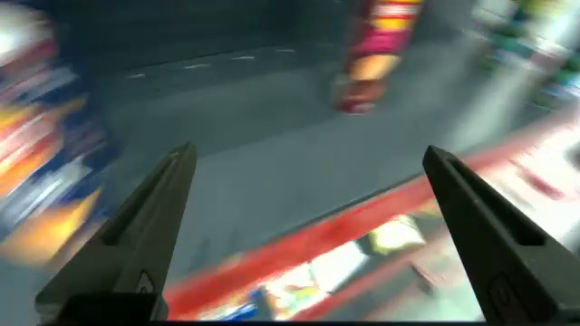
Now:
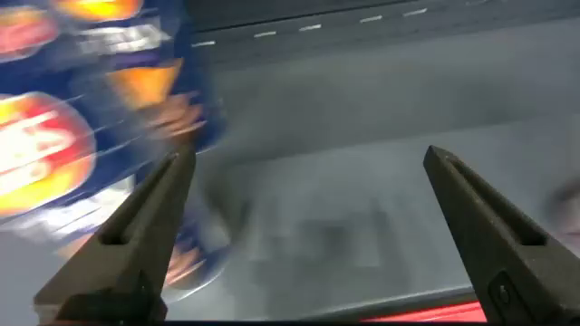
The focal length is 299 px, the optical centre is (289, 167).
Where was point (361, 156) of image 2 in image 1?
[229, 159]
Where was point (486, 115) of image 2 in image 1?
[309, 120]
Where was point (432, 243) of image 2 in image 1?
[283, 205]
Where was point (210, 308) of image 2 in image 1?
hidden
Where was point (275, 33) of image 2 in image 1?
[144, 75]
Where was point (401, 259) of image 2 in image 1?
[265, 219]
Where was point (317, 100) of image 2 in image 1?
[190, 124]
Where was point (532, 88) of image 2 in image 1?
[335, 100]
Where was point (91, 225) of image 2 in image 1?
[30, 219]
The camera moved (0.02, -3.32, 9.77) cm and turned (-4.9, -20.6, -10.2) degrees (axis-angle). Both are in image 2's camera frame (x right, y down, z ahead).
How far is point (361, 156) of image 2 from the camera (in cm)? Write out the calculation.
Same point in image 1: (229, 159)
Lens distortion: small
Without the rotation = (229, 159) rotated by (4.9, 20.6, 10.2) degrees = (342, 132)
Parallax in y = 132 - 156 = -24 px
Pixels from centre = 132 - 167 = -35 px
Depth = (focal length * move down - pixels from centre * move ahead) / parallax = (299 * (-3.32) - (-35) * 9.77) / (-24) = (-992.68 - (-341.95)) / (-24) = -650.73 / (-24) = 27.1 cm
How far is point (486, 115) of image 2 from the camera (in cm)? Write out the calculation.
Same point in image 1: (309, 120)
Lens distortion: small
Without the rotation = (309, 120) rotated by (4.9, 20.6, 10.2) degrees = (438, 102)
Parallax in x = 438 - 486 = -48 px
Pixels from centre = 438 - 289 = 149 px
Depth = (focal length * move right - pixels from centre * move ahead) / parallax = (299 * 0.02 - 149 * 9.77) / (-48) = (5.98 - 1455.73) / (-48) = -1449.75 / (-48) = 30.2 cm
